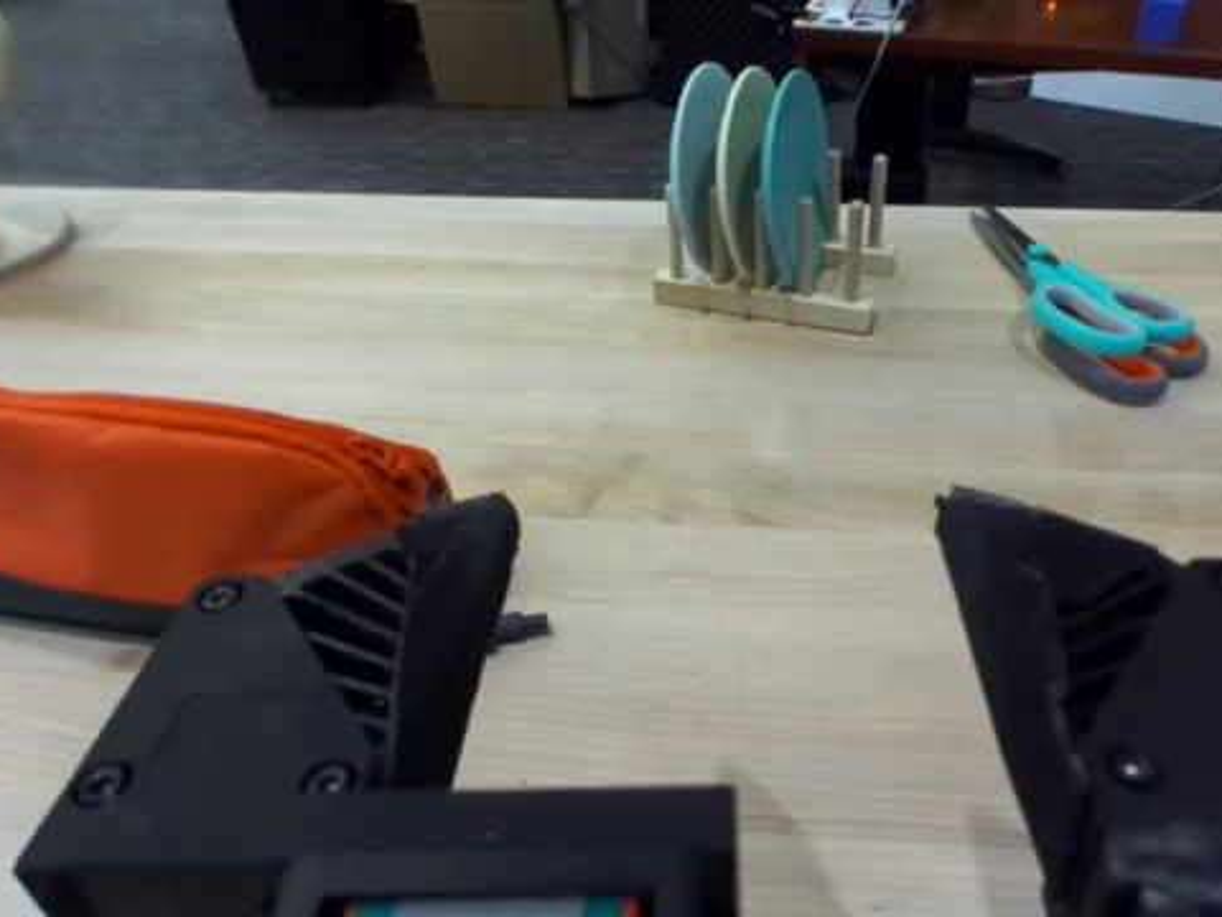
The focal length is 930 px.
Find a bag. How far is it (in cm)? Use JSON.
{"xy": [138, 485], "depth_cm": 32.0}
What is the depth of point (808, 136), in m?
0.51
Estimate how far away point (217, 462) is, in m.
0.32
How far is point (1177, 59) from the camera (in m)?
1.18
